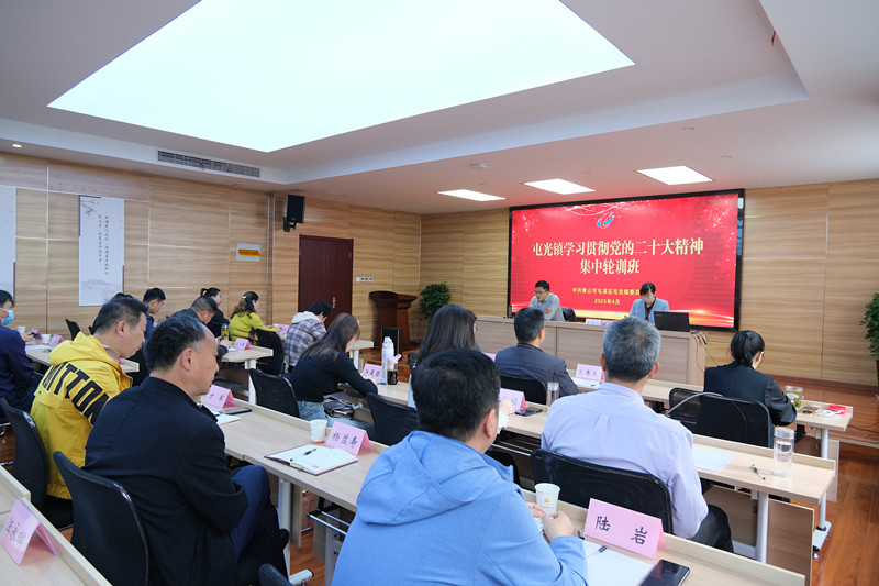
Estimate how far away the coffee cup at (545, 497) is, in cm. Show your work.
Opposite edges: (548, 482), (548, 515)
True size ≈ 10.0 cm
Apparent size = 515 − 482 = 33 px
Focal length ≈ 560 px
Distance from the camera = focal length × true size / apparent size = 560 × 10.0 / 33 = 169.7 cm
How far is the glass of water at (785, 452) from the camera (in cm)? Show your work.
Opposite edges: (784, 427), (782, 477)
True size ≈ 19.0 cm
Apparent size = √((784 − 782)² + (477 − 427)²) = 50 px
Distance from the camera = focal length × true size / apparent size = 560 × 19.0 / 50 = 212.8 cm
